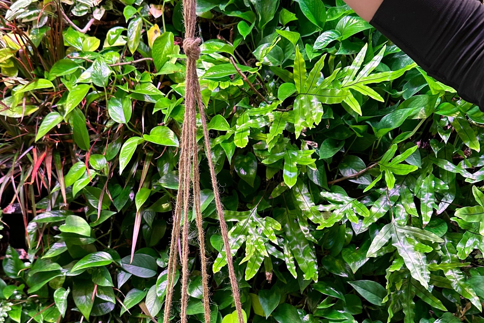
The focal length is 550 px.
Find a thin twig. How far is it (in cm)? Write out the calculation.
Pixel: (353, 175)
Endpoints: (329, 185), (378, 164)
Apparent size = sqrt((378 - 329)^2 + (185 - 164)^2) = 53 px
Real size: about 9.9 cm
Depth = focal length * real size / apparent size = 550 * 9.9 / 53 = 102.7 cm
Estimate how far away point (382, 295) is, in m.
1.01
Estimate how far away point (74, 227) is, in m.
1.05
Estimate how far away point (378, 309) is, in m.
1.05
